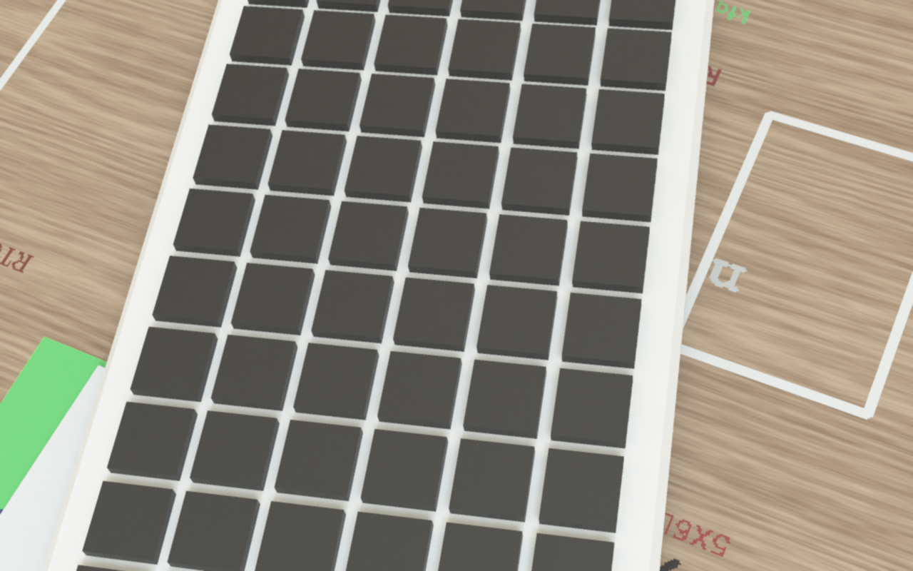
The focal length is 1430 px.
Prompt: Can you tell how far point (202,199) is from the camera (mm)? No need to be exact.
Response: 344 millimeters

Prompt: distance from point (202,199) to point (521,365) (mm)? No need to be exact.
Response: 90 millimeters

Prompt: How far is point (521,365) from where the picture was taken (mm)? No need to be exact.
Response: 314 millimeters

